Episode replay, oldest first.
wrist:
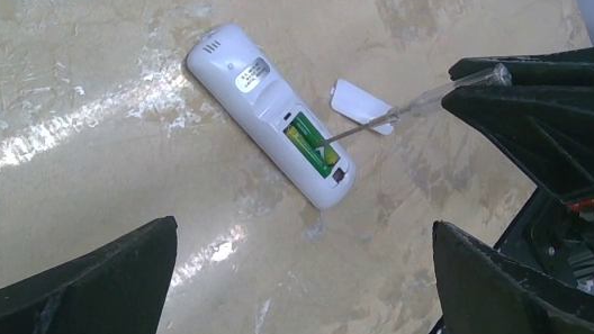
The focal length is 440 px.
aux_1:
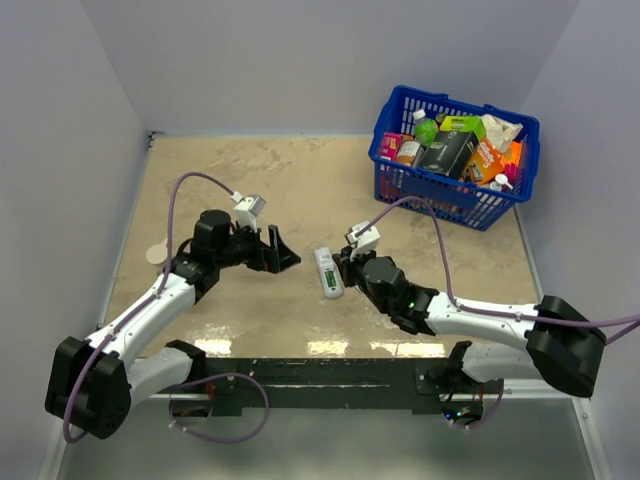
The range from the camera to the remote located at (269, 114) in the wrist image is eleven inches.
